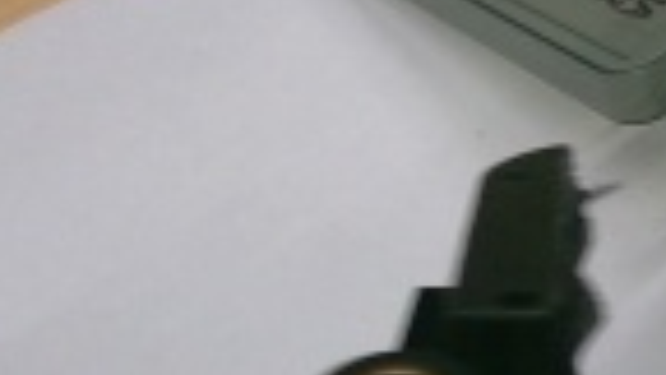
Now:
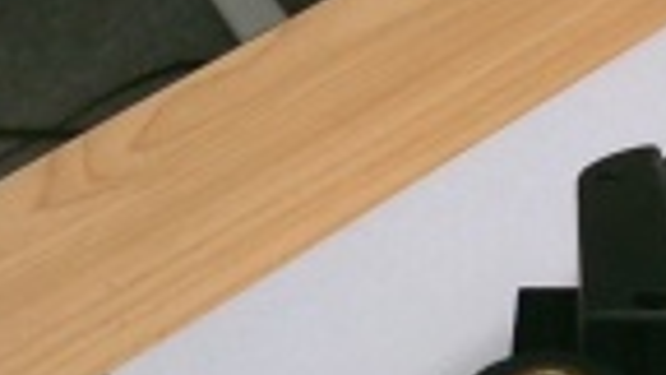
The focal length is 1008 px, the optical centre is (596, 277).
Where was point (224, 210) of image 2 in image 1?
out of view
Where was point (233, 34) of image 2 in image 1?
hidden
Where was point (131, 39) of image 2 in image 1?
hidden
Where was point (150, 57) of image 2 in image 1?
hidden
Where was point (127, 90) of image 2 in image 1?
hidden
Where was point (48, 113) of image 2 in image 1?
out of view
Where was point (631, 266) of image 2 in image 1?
on the gripper
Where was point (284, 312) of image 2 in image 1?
out of view
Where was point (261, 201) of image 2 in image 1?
out of view
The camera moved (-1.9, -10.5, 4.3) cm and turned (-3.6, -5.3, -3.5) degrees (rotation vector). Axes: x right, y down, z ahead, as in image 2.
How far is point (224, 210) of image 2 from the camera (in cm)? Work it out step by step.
Match in image 1: out of view, so can't triangulate
Estimated depth ≈ 26.4 cm
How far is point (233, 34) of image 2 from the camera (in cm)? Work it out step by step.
Match in image 1: hidden, so can't triangulate
Estimated depth ≈ 132.2 cm
